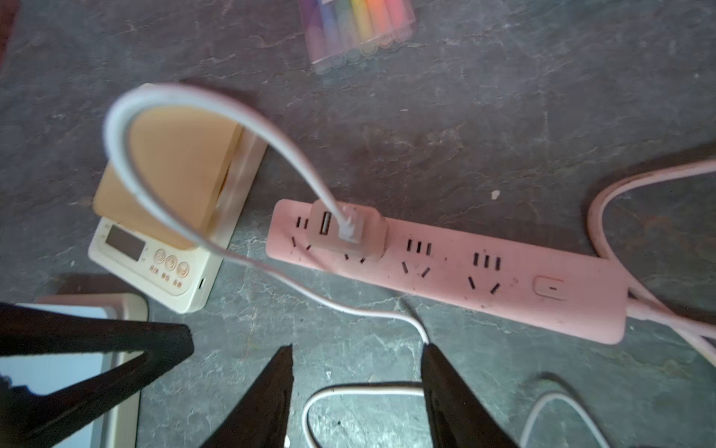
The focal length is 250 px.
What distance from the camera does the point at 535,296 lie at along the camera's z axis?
0.150m

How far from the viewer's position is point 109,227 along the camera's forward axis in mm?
247

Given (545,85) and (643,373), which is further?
(545,85)

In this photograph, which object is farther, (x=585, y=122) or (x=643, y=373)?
(x=585, y=122)

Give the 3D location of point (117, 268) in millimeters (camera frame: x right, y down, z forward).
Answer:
(-224, 43, 238)

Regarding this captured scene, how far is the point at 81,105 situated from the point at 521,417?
1.763ft

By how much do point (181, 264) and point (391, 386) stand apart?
19.9cm

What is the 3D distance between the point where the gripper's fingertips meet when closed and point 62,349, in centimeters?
10.0

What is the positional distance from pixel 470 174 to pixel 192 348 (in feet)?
0.663

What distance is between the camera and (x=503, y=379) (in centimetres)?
17.1

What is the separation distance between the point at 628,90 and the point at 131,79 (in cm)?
48.5

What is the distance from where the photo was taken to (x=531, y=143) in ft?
0.622

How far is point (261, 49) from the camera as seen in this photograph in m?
0.262

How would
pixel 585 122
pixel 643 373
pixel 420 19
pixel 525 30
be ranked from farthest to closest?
pixel 420 19
pixel 525 30
pixel 585 122
pixel 643 373

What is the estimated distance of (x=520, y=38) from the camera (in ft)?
0.668

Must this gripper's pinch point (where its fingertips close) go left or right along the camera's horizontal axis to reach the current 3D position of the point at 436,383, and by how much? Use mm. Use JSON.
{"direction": "right", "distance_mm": 26}

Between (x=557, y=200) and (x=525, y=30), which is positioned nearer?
(x=557, y=200)

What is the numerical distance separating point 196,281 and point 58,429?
126mm

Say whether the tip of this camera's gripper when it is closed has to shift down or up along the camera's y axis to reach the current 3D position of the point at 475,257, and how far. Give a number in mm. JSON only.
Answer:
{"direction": "up", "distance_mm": 28}

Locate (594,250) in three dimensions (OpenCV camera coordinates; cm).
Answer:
(16.5, 2.0, 17.1)

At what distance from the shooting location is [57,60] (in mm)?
338

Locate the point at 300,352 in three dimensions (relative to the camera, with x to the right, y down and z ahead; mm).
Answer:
(-43, 101, 204)

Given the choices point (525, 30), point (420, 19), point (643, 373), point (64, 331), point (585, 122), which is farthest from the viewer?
point (420, 19)

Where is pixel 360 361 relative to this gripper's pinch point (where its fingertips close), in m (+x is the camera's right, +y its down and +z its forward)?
(0.005, 0.051, 0.097)

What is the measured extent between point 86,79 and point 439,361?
1.589ft

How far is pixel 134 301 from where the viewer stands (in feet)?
0.776

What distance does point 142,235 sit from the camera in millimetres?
237
